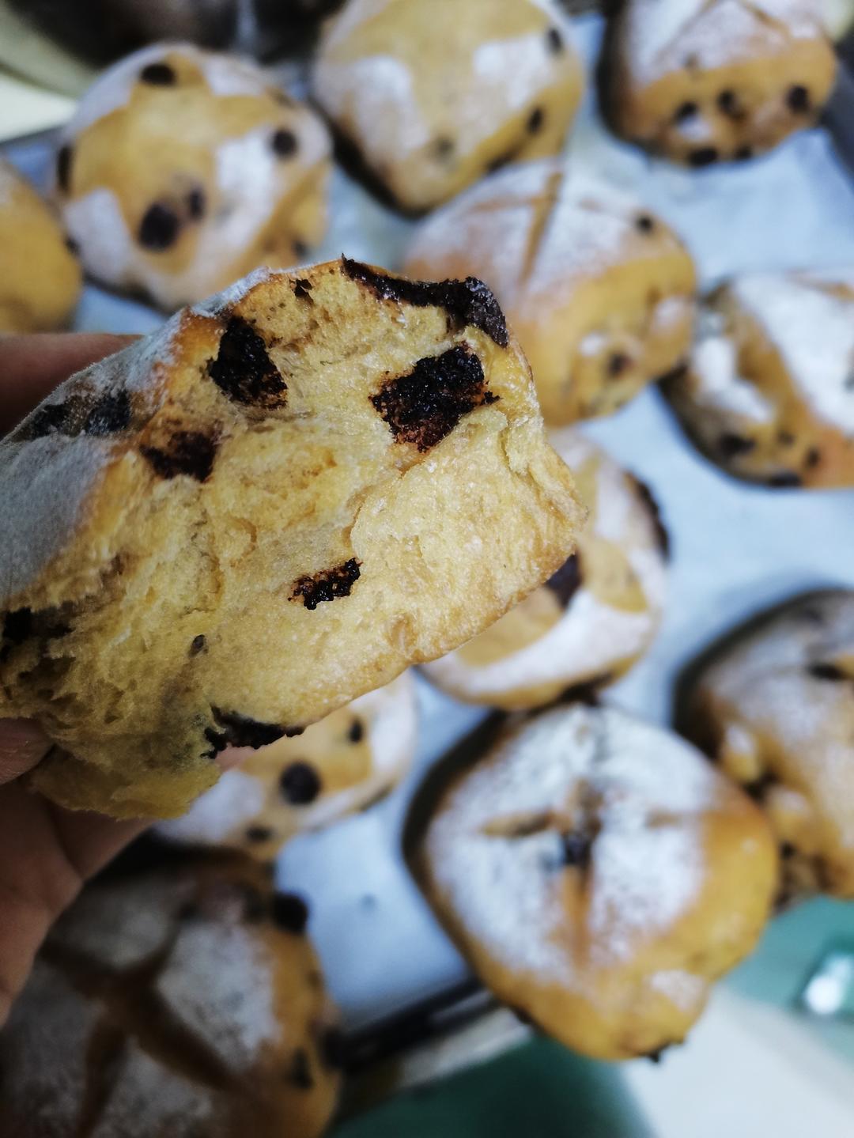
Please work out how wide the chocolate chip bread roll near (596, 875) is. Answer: To fit around the chocolate chip bread roll near (596, 875), the fingers should spread 6.9 centimetres.
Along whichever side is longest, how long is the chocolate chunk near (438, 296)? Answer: The span of the chocolate chunk near (438, 296) along its longest direction is 2.4 centimetres.
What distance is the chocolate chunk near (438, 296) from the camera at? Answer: The camera sees the chocolate chunk near (438, 296) at a depth of 16.0 centimetres.
